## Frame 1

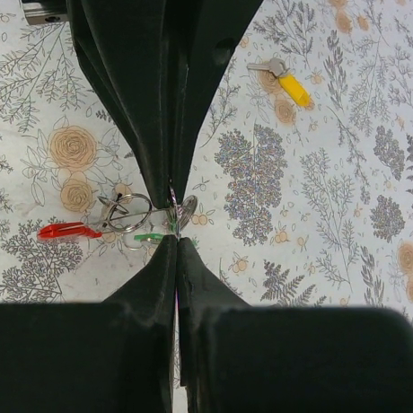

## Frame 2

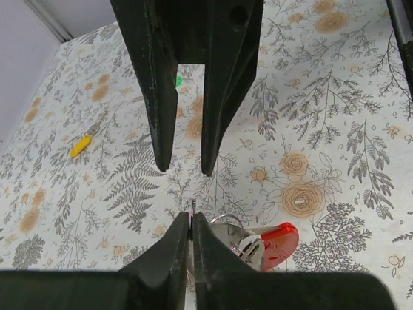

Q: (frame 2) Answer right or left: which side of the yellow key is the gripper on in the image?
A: right
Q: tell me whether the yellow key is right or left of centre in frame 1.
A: right
